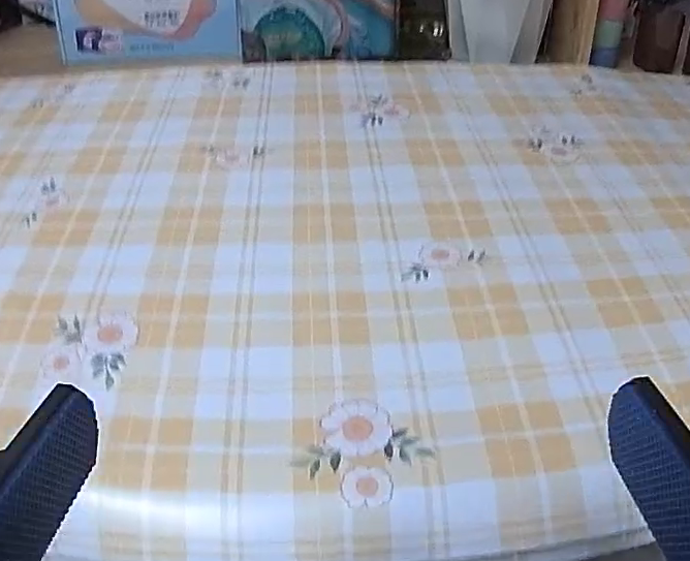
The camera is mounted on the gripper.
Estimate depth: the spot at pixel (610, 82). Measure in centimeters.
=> 72.3
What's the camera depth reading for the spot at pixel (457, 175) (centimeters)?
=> 54.8
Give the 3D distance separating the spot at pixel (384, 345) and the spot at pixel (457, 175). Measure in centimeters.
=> 21.3
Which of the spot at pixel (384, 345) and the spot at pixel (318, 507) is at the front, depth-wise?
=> spot at pixel (318, 507)
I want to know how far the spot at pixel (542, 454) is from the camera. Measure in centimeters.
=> 33.5
